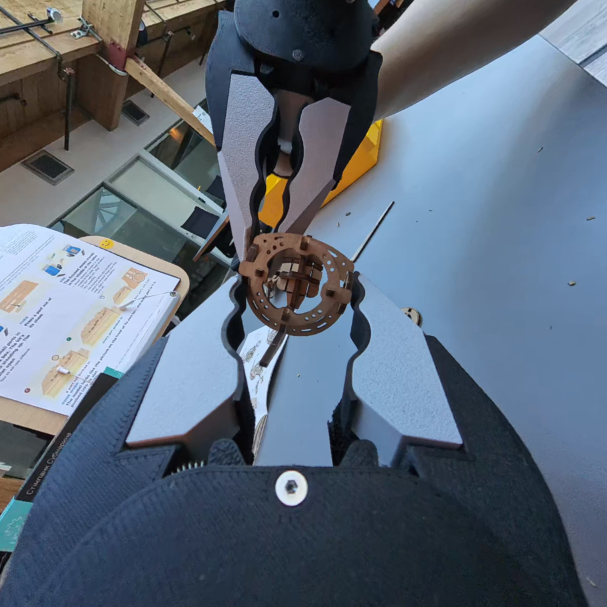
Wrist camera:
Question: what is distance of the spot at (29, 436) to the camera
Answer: In camera coordinates, the spot at (29, 436) has a depth of 112 inches.

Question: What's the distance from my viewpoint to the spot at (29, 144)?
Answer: The distance from the camera to the spot at (29, 144) is 144 inches.

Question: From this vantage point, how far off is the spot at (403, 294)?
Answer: Along the camera's viewing axis, the spot at (403, 294) is 10 inches out.

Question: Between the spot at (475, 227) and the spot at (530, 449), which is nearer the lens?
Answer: Depth-wise, of the spot at (530, 449) and the spot at (475, 227), the nearer is the spot at (530, 449).

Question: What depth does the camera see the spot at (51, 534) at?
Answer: The spot at (51, 534) sits 2 inches from the camera.

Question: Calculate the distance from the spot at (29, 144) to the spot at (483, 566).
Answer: A string stretched from the spot at (29, 144) to the spot at (483, 566) would measure 226 inches.

